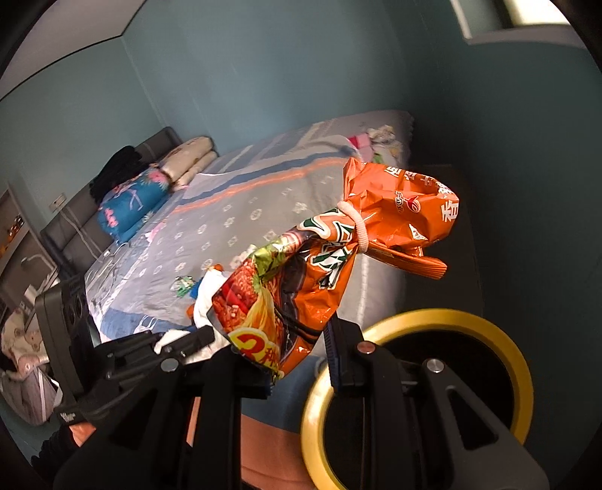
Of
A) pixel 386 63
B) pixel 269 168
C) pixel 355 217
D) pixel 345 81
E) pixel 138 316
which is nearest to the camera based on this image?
pixel 355 217

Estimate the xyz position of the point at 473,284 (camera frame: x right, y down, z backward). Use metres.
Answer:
(0.699, 0.162, -0.752)

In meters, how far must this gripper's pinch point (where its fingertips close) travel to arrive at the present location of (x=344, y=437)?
0.230

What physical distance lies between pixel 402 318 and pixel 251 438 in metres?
0.286

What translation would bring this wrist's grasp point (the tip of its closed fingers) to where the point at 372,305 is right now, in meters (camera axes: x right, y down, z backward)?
(0.125, 0.074, -0.269)

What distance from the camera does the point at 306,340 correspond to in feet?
0.325

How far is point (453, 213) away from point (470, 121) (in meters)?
1.006

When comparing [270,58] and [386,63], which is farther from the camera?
[270,58]

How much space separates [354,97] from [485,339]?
1.624 meters

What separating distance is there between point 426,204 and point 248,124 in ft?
6.784

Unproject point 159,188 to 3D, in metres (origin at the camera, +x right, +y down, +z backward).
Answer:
(-1.127, -0.441, -1.528)

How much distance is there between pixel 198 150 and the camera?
6.155 feet

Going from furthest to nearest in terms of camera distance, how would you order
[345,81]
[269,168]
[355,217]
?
[345,81]
[269,168]
[355,217]

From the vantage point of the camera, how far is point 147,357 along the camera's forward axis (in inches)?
5.67

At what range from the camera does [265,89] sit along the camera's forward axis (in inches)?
59.80

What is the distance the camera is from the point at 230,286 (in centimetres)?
7.5

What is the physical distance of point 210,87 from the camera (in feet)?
5.331

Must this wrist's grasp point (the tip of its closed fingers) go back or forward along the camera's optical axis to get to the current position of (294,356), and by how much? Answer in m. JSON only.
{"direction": "back", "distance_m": 0.030}

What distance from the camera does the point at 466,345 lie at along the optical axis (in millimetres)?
223

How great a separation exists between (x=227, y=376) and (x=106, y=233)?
227.2cm

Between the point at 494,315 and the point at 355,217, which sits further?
the point at 494,315

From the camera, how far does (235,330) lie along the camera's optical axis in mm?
67

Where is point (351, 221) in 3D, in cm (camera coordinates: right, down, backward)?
(2.2, -1.0, -10.2)

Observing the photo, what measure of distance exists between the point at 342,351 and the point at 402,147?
1.005m

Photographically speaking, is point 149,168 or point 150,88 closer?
point 149,168

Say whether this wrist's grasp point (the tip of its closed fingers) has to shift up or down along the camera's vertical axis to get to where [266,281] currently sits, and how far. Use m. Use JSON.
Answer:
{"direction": "up", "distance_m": 0.022}

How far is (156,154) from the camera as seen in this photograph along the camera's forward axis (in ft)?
6.579
